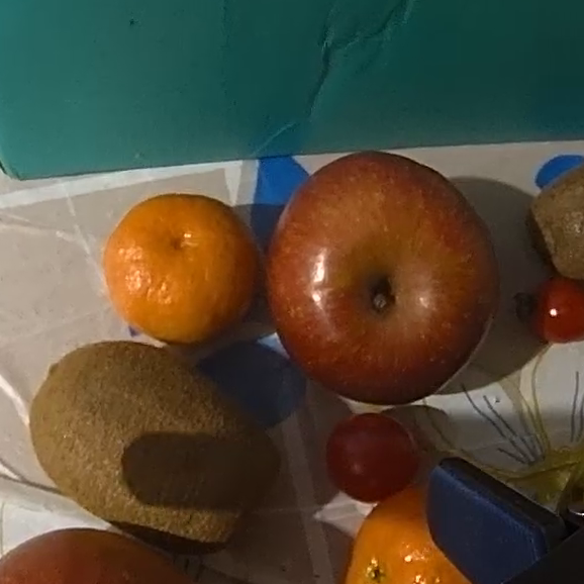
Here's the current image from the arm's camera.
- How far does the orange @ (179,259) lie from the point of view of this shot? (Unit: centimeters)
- 20.8cm
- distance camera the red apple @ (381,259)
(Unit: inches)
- 7.3in
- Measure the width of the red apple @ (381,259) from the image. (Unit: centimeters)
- 6.2cm
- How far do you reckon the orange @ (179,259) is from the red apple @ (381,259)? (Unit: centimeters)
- 5.6cm
